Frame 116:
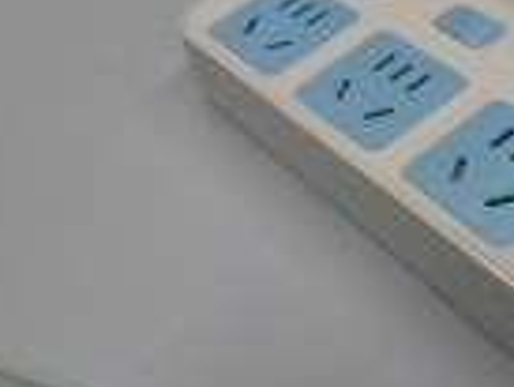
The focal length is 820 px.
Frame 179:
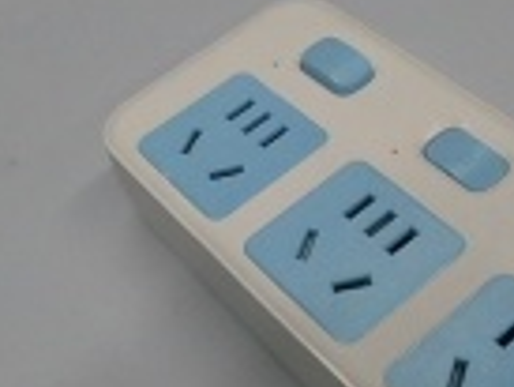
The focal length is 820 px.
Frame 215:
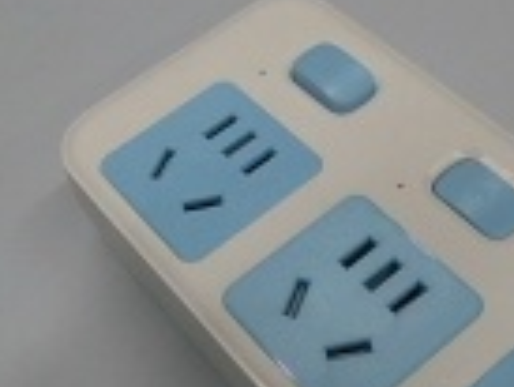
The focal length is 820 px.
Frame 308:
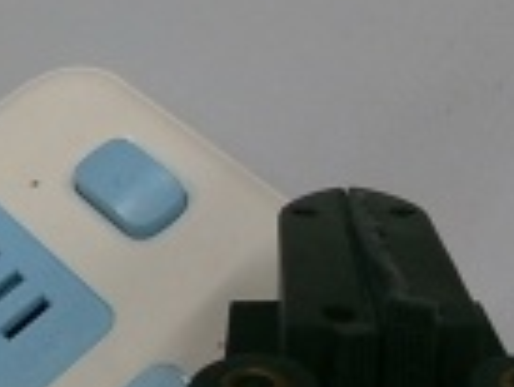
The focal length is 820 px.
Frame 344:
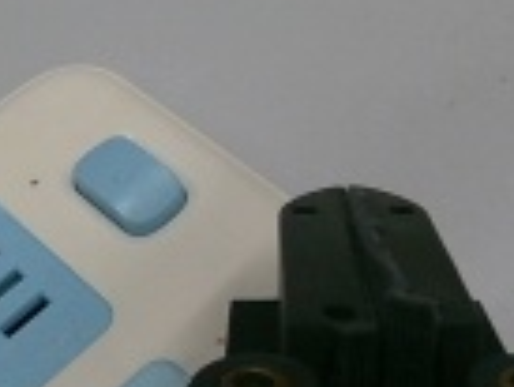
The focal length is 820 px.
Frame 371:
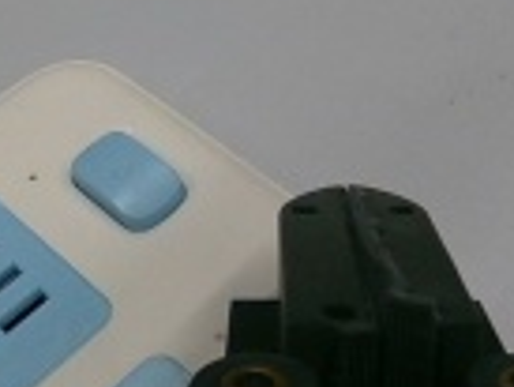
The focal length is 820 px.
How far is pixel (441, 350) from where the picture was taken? 3 inches
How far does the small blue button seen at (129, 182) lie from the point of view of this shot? 5 inches
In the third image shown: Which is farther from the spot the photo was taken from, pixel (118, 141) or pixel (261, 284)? pixel (118, 141)
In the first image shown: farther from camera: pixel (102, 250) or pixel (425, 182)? pixel (102, 250)
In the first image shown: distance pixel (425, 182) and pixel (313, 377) 2 inches
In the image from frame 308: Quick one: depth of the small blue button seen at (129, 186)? 5 inches
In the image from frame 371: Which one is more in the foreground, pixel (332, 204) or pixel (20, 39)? pixel (332, 204)
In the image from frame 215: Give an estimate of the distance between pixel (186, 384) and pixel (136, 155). 2 inches
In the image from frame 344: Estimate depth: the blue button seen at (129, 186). 5 inches
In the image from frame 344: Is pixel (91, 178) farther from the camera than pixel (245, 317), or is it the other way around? pixel (91, 178)
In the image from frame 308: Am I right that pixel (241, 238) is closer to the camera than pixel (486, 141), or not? yes
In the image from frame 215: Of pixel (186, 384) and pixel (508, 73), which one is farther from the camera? pixel (508, 73)
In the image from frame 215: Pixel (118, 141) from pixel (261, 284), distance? 2 inches
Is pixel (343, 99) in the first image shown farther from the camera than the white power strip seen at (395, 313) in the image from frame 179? yes
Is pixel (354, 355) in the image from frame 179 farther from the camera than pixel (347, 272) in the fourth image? yes
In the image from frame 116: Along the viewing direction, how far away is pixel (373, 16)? 9 inches
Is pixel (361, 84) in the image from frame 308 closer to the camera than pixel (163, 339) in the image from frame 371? no
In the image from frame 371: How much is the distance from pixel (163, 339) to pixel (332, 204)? 1 inch
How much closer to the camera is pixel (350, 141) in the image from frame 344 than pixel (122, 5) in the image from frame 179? 4 inches
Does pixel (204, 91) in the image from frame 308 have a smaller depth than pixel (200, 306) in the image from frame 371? no
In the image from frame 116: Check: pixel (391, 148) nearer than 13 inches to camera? yes
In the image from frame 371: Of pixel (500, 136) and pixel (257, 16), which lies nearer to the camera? pixel (500, 136)
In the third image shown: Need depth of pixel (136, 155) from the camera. 7 inches
